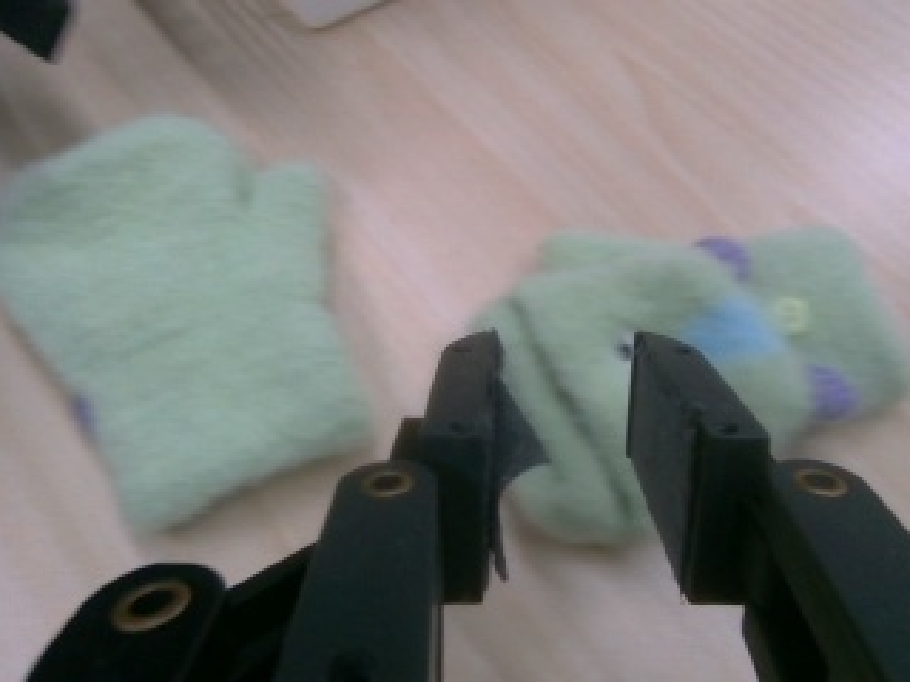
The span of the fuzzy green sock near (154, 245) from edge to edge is 8 centimeters.
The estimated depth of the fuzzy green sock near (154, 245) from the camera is 17 centimeters.
